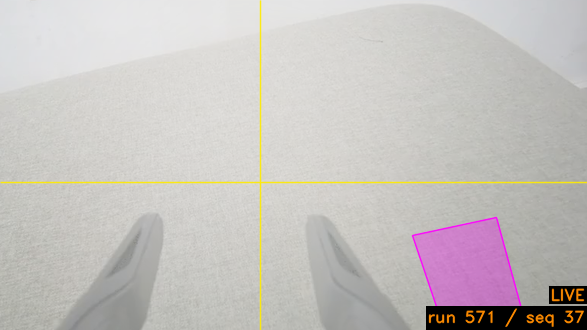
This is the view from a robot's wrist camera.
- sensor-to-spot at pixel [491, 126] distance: 26 cm
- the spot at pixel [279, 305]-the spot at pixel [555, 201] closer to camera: the spot at pixel [279, 305]
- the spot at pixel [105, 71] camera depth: 35 cm
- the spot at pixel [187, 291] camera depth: 17 cm
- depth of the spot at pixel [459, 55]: 32 cm
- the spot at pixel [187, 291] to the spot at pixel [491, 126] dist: 21 cm
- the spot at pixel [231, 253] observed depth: 18 cm
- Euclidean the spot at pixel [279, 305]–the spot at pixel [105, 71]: 30 cm
